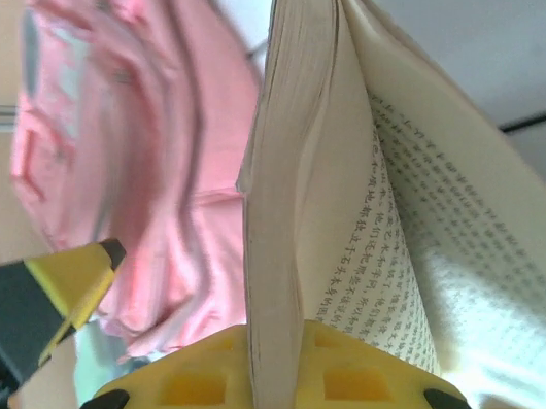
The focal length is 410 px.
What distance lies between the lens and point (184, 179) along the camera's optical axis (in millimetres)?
261

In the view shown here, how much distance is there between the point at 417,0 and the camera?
7.33 inches

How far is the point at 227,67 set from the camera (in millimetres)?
265

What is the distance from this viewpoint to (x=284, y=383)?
0.06 m

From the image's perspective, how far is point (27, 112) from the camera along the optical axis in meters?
0.48

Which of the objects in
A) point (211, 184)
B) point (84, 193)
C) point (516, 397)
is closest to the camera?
point (516, 397)

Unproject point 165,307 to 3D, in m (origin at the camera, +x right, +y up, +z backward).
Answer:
(-0.086, -0.082, -0.324)

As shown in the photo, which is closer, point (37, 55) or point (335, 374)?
point (335, 374)

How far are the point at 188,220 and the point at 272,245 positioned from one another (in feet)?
0.66

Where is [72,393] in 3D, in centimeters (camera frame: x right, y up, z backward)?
(-37.1, -34.9, -74.6)

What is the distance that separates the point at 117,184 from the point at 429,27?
241mm

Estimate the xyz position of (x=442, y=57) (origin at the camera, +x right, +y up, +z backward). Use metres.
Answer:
(0.076, 0.066, -0.181)

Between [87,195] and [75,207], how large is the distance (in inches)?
1.32

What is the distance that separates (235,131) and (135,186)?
0.303ft

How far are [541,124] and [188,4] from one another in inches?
9.43

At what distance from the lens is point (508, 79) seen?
163mm

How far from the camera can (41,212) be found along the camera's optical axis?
47.4 cm

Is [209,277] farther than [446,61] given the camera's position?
Yes

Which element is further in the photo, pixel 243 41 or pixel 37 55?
pixel 37 55

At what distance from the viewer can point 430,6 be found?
18.2cm

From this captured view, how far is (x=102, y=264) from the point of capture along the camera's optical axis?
8.96 inches

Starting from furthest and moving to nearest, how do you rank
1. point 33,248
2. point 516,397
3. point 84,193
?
point 33,248, point 84,193, point 516,397
